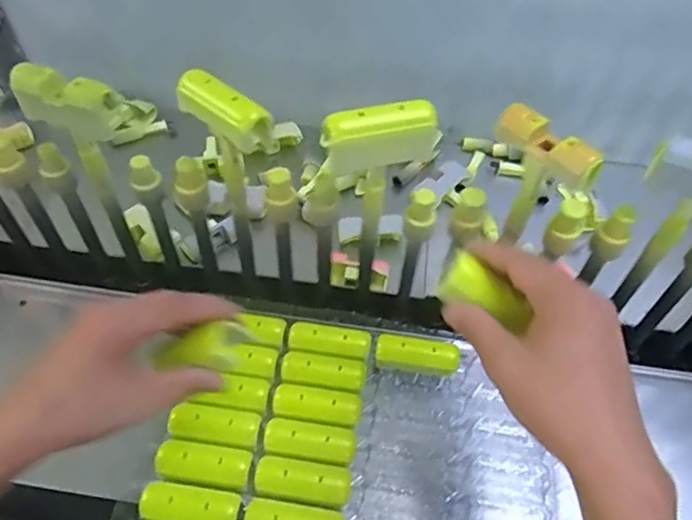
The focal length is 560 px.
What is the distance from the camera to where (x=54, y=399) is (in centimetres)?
32.8

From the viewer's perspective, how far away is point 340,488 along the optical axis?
44.8cm

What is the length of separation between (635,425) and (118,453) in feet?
2.23

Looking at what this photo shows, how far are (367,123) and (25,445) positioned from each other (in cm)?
28.8

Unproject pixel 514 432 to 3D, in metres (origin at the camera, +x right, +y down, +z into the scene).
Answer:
(0.147, 0.151, 0.492)

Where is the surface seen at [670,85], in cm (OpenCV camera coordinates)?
(37.9, -20.4, 65.9)

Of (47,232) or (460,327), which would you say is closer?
(460,327)

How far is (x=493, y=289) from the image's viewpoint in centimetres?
35.2

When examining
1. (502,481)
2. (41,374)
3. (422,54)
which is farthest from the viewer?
(422,54)

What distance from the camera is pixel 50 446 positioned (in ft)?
1.08

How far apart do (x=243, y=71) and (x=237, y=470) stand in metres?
0.48

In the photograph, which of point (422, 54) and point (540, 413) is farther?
point (422, 54)

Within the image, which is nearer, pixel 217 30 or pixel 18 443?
pixel 18 443

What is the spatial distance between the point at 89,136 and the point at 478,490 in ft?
1.38

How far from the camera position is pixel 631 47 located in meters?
0.66

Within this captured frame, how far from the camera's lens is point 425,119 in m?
0.39

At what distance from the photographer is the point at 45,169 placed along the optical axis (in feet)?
1.51

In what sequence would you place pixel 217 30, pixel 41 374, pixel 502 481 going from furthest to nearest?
pixel 217 30 > pixel 502 481 > pixel 41 374

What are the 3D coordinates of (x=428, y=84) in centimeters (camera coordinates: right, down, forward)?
(10.8, -22.9, 73.5)

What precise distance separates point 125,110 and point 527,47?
1.689 feet

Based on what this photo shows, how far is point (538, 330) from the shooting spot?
313mm

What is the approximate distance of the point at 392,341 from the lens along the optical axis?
525mm

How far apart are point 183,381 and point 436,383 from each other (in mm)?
247
